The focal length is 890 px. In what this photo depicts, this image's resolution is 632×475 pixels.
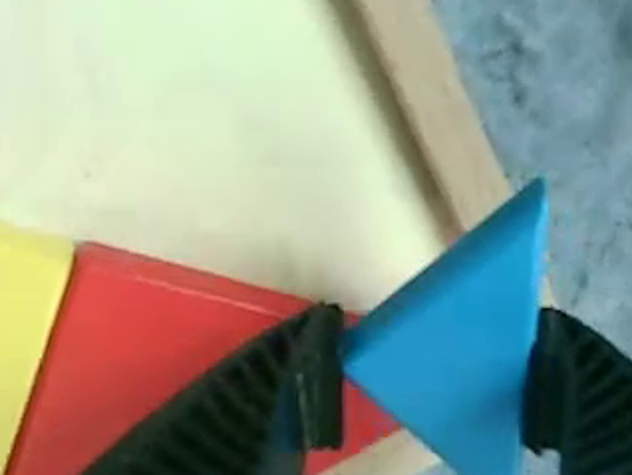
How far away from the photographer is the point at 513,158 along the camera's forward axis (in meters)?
0.14

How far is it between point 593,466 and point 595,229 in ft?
0.22

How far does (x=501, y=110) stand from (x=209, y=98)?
0.153ft

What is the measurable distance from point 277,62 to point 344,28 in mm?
11

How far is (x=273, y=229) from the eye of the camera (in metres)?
0.14

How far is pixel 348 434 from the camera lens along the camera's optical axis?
0.470 feet

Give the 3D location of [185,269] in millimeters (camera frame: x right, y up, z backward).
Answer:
(-19, -5, -136)

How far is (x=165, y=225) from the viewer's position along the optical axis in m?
0.14

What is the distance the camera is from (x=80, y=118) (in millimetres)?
129

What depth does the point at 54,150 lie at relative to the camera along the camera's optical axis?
5.11 inches

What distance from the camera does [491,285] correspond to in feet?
0.35

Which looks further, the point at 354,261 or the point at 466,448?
the point at 354,261

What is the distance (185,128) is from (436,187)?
0.130 ft

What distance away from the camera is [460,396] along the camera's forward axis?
0.12 meters

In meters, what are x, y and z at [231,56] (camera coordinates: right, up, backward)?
(-0.012, 0.026, -0.130)

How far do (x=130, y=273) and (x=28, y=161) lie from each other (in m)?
0.02

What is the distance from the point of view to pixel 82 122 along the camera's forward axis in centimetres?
12.9

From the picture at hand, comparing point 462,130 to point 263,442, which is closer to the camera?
point 263,442

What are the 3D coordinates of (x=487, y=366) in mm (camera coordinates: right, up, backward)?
(22, -16, -112)

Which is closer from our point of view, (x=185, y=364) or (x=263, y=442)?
(x=263, y=442)

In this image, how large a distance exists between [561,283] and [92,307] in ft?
0.25
